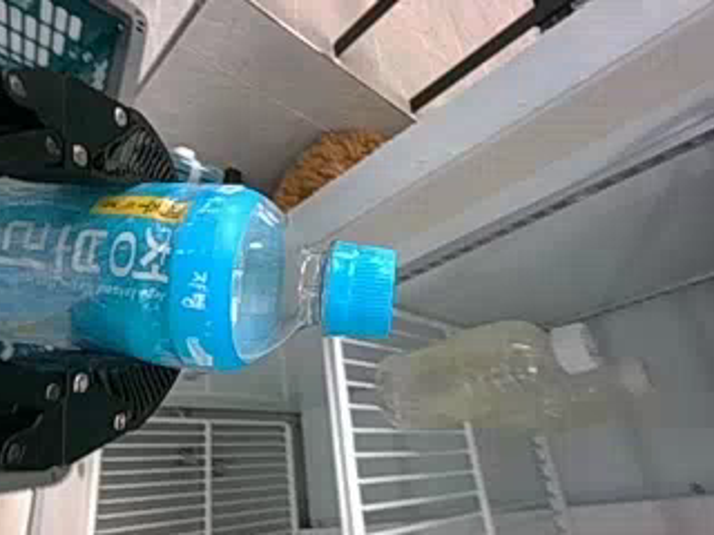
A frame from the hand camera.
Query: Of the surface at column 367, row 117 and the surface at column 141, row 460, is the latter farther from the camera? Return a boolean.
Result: false
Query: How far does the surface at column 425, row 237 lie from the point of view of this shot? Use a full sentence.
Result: Looking through the camera, the surface at column 425, row 237 is about 33.2 centimeters away.
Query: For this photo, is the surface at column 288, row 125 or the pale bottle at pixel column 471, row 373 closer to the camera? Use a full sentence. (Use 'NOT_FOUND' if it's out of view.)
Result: Looking at the surface at column 288, row 125 and the pale bottle at pixel column 471, row 373, the camera sits closer to the pale bottle at pixel column 471, row 373.
